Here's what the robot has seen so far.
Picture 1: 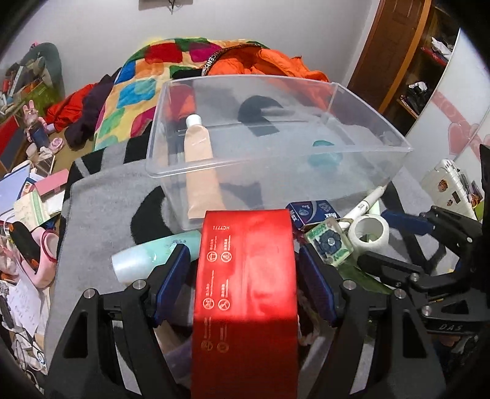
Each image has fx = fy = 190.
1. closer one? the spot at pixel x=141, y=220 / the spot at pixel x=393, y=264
The spot at pixel x=393, y=264, by the look of it.
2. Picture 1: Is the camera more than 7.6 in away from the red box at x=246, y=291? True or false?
False
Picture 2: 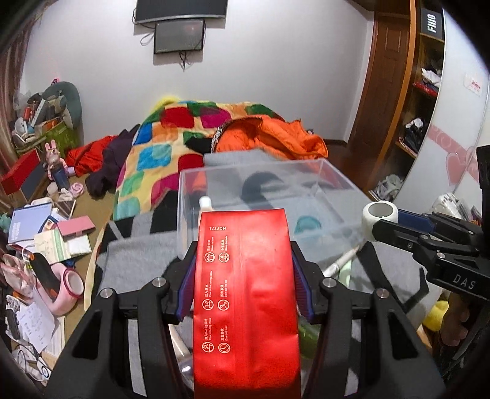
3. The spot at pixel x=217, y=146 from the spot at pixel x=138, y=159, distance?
Around 11.7 in.
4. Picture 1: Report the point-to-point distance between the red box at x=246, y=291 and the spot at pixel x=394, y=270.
Approximately 4.0 in.
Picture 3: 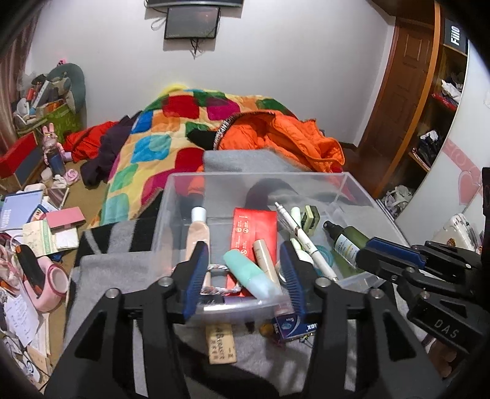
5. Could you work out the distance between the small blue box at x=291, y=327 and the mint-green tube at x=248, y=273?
2.7 in or so.
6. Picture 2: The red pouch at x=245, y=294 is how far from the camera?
Its depth is about 3.4 in.
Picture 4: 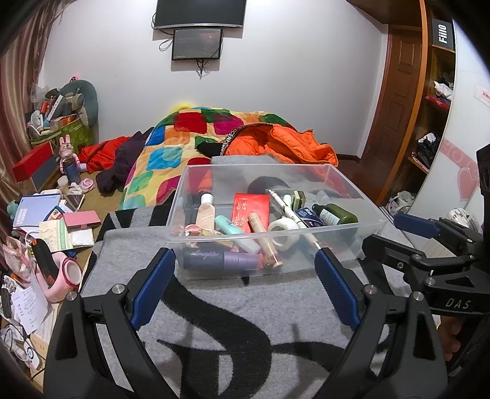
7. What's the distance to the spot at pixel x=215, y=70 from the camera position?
The spot at pixel x=215, y=70 sits about 53.2 in away.
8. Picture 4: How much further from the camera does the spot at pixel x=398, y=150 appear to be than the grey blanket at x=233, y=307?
The spot at pixel x=398, y=150 sits 53.3 in further back.
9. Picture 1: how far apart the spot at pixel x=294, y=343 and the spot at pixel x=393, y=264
Somewhere around 3.3 in.
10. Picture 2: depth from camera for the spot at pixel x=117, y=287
7.3 in from the camera.
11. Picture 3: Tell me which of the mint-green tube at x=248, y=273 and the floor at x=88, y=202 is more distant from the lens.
Probably the floor.
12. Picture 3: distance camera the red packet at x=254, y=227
8.9 in from the camera.
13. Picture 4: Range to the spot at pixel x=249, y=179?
12.1 in, roughly.
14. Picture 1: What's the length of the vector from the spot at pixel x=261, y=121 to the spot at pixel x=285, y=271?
About 8.8 in, straight-line.
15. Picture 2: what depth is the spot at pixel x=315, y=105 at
73.5 in from the camera.
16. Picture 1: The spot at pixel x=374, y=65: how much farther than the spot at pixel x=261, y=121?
Just about 41.8 in.
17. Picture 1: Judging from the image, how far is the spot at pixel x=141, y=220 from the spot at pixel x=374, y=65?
Roughly 96.3 in.
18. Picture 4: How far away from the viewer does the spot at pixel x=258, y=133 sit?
Roughly 23.2 in from the viewpoint.
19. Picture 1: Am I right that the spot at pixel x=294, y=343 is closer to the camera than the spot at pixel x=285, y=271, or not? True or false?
True
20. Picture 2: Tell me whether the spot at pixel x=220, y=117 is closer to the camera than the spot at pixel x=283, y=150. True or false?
False
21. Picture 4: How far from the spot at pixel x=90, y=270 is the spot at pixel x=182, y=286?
About 5.9 in, straight-line.
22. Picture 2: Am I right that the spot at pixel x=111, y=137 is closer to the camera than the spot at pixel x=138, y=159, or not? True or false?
False
